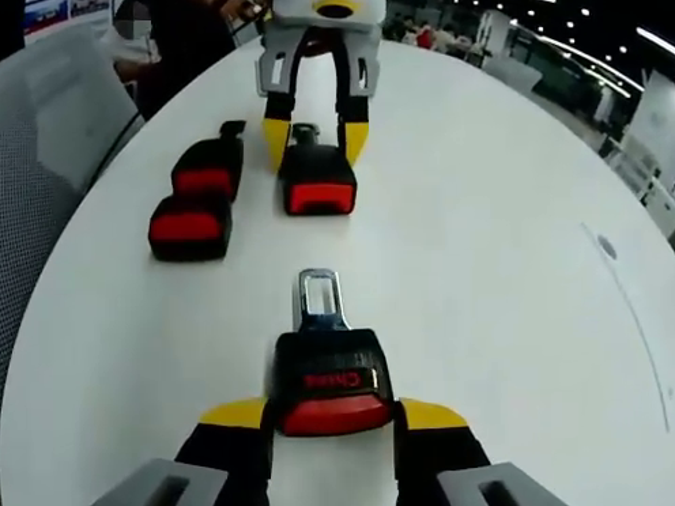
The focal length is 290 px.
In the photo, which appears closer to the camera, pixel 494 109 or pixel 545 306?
pixel 545 306

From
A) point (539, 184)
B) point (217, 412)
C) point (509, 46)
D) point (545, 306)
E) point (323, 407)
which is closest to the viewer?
point (217, 412)

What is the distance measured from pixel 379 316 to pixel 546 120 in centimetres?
98.4

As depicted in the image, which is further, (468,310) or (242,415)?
(468,310)

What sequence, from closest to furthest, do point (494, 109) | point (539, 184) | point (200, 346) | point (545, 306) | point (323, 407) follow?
point (323, 407) → point (200, 346) → point (545, 306) → point (539, 184) → point (494, 109)

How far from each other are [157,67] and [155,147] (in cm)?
153.3

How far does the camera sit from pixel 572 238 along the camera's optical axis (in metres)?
0.26

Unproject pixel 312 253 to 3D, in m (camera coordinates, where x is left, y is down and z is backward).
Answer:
(0.017, 0.000, -0.193)

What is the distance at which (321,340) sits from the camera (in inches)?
4.88

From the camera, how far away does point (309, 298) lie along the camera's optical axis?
162mm

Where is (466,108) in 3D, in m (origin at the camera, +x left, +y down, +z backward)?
(-0.266, -0.298, -0.499)

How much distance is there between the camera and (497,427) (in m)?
0.13

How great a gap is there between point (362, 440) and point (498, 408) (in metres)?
0.09

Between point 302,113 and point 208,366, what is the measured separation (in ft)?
1.07

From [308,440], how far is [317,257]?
0.373 feet

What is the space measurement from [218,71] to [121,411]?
24.77 inches

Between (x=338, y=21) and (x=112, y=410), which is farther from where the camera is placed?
(x=338, y=21)

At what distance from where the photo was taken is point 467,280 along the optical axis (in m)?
0.20

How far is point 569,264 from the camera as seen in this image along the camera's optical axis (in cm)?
23.1

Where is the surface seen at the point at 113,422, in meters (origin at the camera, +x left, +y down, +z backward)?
(0.118, 0.090, -0.098)

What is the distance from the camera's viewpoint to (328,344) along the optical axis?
122 mm

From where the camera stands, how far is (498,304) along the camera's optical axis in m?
0.19

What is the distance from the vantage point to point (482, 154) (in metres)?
0.35
